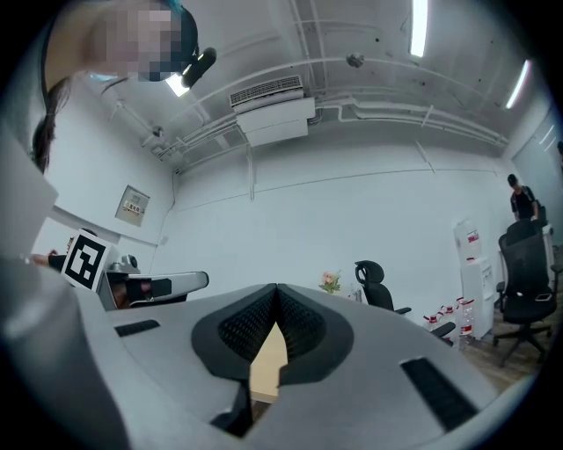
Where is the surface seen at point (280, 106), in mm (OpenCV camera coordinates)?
(4, -1342, 1290)

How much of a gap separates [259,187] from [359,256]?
4.727 ft

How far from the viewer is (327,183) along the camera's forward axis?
59.90 inches

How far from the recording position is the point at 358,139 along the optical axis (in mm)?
1658

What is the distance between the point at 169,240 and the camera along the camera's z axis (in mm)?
1876

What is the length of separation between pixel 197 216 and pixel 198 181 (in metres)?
0.754

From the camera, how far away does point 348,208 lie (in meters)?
1.346

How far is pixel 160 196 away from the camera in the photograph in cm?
191.2

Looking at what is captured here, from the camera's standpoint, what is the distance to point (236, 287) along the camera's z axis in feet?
4.392

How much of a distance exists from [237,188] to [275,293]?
1.912 meters

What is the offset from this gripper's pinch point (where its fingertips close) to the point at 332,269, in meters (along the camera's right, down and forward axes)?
(0.505, 0.417, 1.074)

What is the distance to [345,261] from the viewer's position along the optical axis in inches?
46.24

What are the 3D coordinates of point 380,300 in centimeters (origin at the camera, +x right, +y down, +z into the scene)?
(60.3, 48.0, 61.4)

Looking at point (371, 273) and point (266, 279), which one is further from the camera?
point (266, 279)

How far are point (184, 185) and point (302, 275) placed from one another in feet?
8.768

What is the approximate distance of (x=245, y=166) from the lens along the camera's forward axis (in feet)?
6.439

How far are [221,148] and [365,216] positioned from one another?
252.9 centimetres

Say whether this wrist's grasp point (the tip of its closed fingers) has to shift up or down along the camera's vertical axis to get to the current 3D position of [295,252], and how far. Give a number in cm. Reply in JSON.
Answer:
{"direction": "down", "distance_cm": 27.8}

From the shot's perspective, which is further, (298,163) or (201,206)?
(201,206)

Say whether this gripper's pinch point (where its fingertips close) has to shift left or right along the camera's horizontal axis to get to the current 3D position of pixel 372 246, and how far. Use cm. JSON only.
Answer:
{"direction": "right", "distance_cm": 92.3}

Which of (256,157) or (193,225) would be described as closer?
(193,225)

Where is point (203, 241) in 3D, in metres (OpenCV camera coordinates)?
(-1.049, 0.290, 1.675)

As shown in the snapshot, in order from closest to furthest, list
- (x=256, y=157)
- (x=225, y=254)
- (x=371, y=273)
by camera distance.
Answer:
(x=371, y=273) → (x=225, y=254) → (x=256, y=157)

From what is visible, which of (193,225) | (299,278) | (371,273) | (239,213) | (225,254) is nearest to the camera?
(371,273)

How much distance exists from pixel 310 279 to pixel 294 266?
20.8 cm

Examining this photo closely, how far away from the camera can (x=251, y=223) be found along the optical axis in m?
1.578

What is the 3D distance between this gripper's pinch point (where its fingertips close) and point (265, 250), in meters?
1.348
